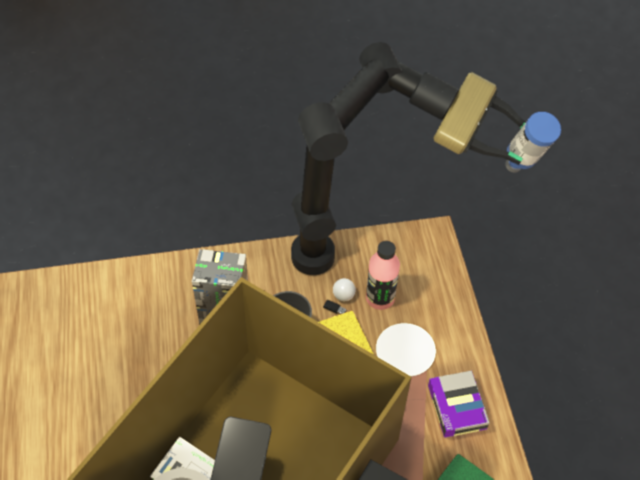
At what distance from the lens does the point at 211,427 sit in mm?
1499

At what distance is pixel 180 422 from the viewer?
1.462 m

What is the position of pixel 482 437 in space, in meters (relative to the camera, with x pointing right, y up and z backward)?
(0.262, -0.319, -1.500)

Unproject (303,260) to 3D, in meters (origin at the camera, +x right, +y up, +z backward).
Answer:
(-0.029, -0.036, -1.653)

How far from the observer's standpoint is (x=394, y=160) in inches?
113.42

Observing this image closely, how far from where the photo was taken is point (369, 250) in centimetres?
171.1

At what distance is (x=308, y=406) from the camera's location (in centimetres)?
152.3

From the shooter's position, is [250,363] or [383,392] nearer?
[383,392]

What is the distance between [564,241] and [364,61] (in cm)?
129.9

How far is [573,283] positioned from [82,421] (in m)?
1.580

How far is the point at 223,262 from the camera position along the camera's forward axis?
1447mm

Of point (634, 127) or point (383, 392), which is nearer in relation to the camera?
point (383, 392)

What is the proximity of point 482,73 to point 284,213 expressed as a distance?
88.1 centimetres

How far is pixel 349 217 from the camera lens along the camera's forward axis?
9.020ft

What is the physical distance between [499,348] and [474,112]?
1057 millimetres

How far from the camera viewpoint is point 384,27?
3234 mm

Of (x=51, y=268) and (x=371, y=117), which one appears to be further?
(x=371, y=117)
